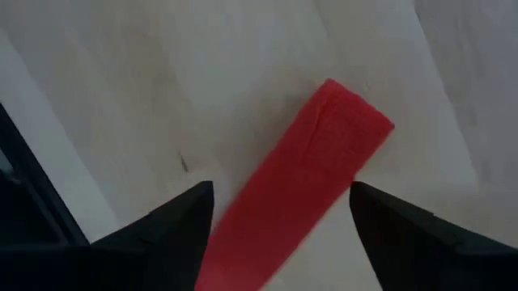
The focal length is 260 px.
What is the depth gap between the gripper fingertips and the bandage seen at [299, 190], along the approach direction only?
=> About 0.4 in, forward only.
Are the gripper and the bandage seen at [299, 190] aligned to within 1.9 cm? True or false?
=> true
